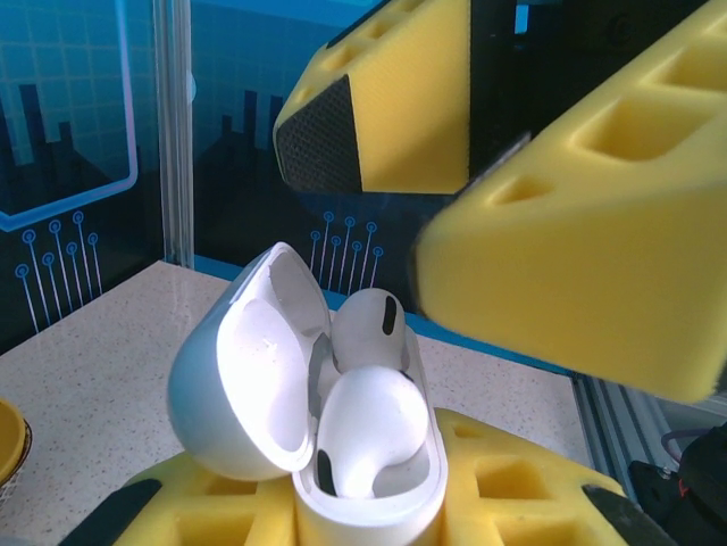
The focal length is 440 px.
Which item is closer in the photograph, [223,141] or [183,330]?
[183,330]

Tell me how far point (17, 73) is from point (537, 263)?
2.016 feet

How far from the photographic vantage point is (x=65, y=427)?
1.478 ft

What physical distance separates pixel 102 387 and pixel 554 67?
0.55 metres

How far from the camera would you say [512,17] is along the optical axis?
112 millimetres

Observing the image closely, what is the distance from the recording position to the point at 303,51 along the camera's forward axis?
2.074 ft

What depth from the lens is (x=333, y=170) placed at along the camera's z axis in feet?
0.35

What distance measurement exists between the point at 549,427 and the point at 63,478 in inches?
21.16

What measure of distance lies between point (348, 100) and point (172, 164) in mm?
715

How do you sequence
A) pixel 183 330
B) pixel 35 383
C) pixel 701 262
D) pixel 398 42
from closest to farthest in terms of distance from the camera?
1. pixel 701 262
2. pixel 398 42
3. pixel 35 383
4. pixel 183 330

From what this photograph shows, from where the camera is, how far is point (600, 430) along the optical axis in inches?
22.63

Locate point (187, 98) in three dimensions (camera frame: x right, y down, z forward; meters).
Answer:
(-0.276, -0.273, 0.691)

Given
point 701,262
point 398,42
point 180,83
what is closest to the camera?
point 701,262

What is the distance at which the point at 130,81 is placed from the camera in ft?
2.04

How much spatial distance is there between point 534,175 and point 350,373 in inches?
1.45

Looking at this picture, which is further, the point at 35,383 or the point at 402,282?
the point at 402,282

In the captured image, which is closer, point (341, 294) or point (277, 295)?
point (277, 295)

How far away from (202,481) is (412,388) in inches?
1.28

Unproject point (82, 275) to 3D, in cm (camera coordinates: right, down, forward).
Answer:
(-40.1, 0.5, 62.6)

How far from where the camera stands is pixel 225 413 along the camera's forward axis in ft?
0.16

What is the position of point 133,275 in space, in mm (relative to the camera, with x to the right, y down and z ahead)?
(-383, 6, 732)

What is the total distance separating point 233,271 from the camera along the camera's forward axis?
31.68 inches

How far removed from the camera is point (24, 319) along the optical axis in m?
0.55
